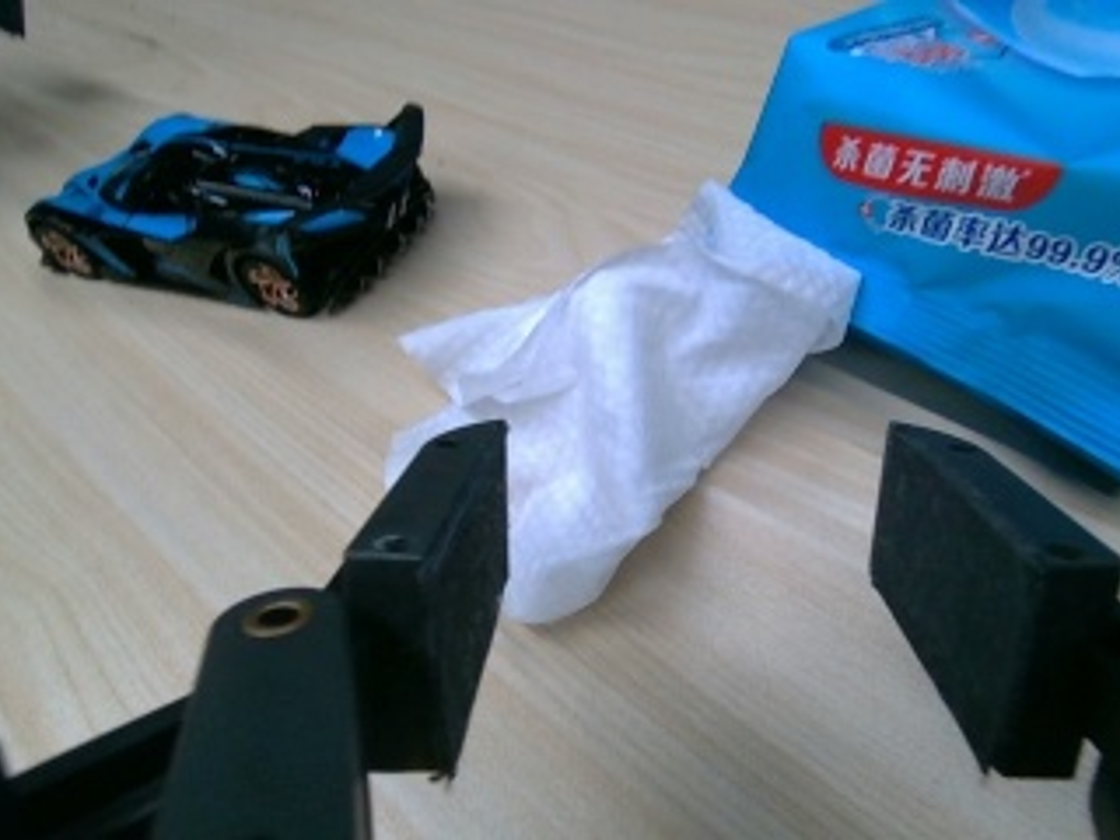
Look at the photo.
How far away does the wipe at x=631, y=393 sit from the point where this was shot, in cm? 14.3cm.
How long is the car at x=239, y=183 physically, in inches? 5.0in.
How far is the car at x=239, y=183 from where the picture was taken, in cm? 23.1cm.
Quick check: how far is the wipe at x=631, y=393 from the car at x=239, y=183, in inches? 6.4in.
